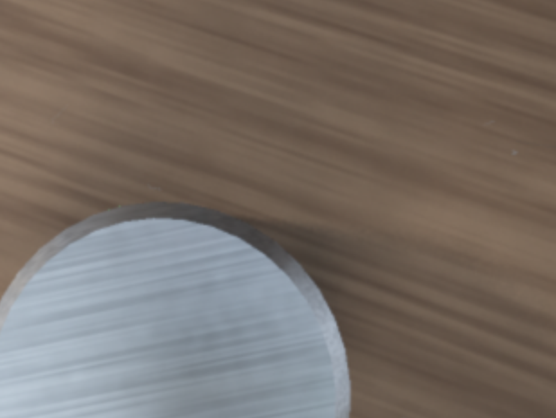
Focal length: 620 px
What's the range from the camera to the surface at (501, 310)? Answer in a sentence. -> The depth is 18.3 centimetres.
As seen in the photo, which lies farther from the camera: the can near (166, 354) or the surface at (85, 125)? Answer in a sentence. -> My answer is the surface at (85, 125).
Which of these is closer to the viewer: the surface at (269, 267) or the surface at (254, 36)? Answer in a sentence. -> The surface at (269, 267) is nearer.
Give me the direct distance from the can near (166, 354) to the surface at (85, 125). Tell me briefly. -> Straight line: 7.3 centimetres.
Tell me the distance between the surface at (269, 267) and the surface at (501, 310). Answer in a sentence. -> It comes to 7.5 centimetres.
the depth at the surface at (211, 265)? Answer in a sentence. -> That's 14.0 centimetres.
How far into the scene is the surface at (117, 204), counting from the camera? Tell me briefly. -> 17.2 centimetres, roughly.
